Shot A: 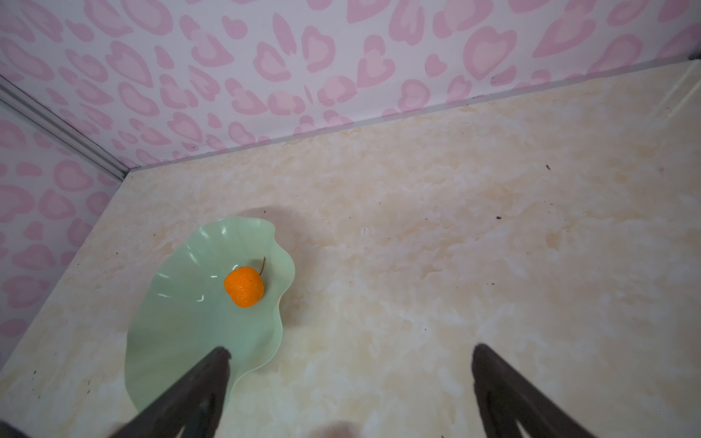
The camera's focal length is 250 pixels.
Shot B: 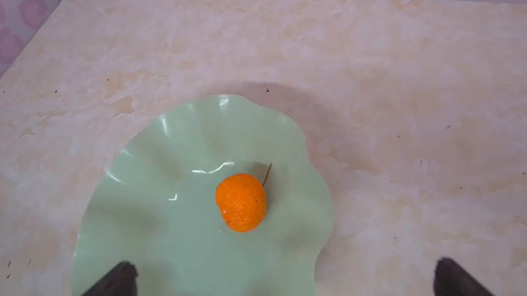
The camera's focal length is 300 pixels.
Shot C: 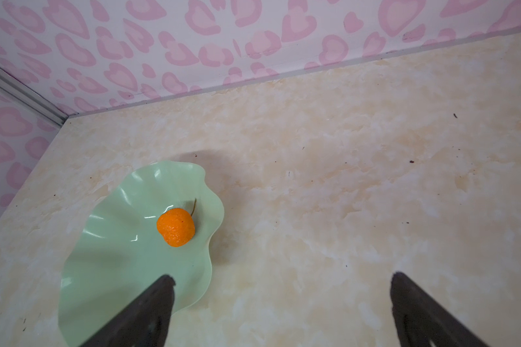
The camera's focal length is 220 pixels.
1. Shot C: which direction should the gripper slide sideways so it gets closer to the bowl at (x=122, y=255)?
left
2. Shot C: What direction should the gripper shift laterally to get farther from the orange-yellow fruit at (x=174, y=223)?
right
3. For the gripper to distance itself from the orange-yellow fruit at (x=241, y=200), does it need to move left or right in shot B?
right
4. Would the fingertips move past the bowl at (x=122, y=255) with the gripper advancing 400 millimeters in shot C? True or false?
true
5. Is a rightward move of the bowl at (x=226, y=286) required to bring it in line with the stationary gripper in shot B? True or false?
true
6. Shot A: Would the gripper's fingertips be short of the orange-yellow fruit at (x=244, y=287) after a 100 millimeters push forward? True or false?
true
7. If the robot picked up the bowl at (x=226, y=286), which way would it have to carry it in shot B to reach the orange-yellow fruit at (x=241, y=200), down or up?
up
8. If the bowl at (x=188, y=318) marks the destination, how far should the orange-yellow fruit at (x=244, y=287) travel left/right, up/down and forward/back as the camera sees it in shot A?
left 94 millimeters, down 49 millimeters, forward 35 millimeters
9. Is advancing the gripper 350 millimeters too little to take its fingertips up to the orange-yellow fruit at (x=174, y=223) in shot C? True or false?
false
